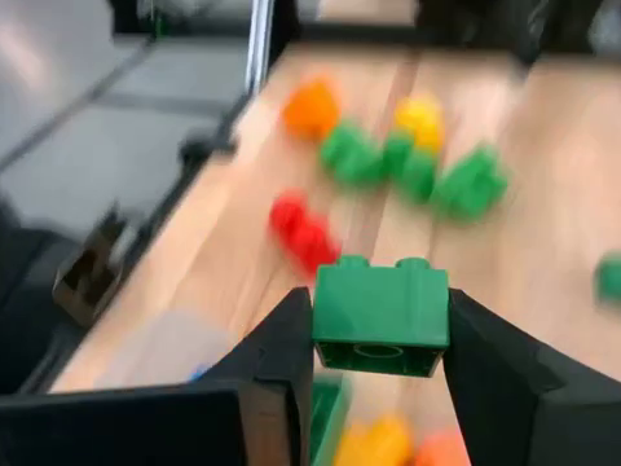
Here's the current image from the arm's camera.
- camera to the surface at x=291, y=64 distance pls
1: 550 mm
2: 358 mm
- 1
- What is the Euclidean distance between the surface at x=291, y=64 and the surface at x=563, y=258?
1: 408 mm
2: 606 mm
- 1
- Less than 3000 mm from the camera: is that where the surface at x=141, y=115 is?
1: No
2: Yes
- 2
